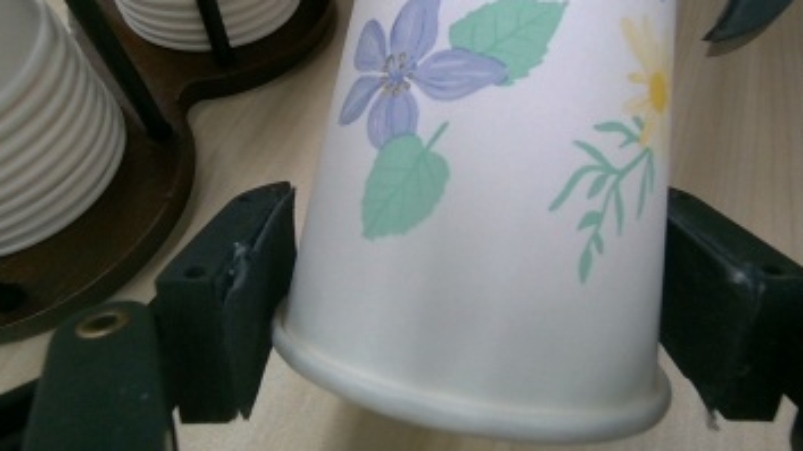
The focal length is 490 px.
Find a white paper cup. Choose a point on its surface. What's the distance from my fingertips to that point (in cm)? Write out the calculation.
Where the fingertips would meet: pixel (453, 214), depth ~ 11.4 cm
White paper cup: pixel (468, 316), depth ~ 5.3 cm
Ahead = object depth - fingertip depth = 5.3 - 11.4 = -6.1 cm
Right of the fingertips ~ -0.3 cm
Down from the fingertips ~ 0.7 cm
Total distance = sqrt(ahead**2 + right**2 + down**2) = sqrt((-6.1)**2 + (-0.3)**2 + 0.7**2) = 6.1 cm
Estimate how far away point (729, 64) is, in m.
0.22
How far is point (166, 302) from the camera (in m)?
0.06
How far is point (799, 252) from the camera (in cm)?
17.3
